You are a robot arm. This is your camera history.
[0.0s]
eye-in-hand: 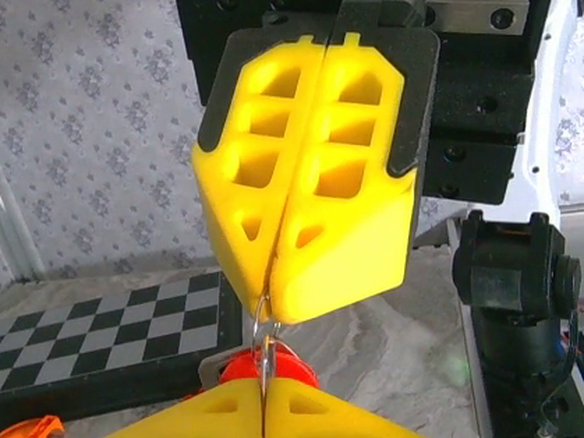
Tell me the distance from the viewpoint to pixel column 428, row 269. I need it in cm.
Close to 68.4 cm.
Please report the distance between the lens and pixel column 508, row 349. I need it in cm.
46.5 cm or so.
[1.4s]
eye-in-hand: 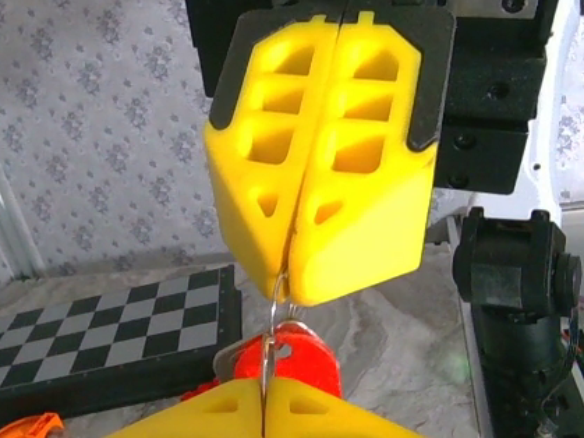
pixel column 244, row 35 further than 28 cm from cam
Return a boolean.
false
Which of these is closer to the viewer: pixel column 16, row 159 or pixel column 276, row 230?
Pixel column 276, row 230, it seems.
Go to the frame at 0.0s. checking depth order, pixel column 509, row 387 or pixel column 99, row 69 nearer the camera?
Pixel column 509, row 387 is closer to the camera.
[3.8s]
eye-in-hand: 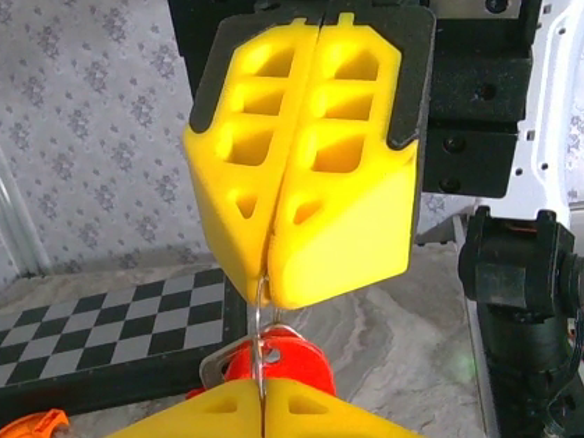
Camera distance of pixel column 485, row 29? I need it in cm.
15.0 cm or so.
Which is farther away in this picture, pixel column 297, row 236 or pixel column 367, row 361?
Pixel column 367, row 361 is farther.
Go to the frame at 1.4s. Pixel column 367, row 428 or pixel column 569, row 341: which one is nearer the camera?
That's pixel column 367, row 428.
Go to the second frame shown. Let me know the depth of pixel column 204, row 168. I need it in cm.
The camera is 83.7 cm from pixel column 204, row 168.
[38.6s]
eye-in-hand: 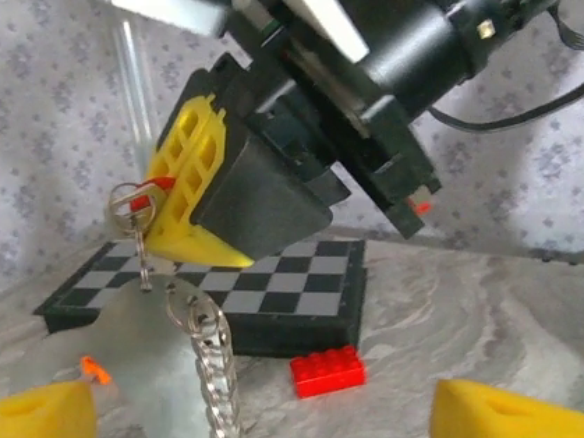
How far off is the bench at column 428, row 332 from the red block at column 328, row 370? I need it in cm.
It's about 12.8 cm.
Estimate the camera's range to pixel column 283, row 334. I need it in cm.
53.8 cm or so.
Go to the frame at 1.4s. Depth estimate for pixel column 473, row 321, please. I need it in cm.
Its depth is about 56.0 cm.
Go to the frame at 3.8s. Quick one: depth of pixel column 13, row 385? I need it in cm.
Close to 55.7 cm.
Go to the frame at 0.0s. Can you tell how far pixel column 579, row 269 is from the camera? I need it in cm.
Close to 43.7 cm.
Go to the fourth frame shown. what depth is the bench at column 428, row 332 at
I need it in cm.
Approximately 56.7 cm.
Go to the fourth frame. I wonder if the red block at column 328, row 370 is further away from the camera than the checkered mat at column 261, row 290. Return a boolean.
false
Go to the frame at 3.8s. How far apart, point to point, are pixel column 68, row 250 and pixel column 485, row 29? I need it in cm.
Close to 93.6 cm.
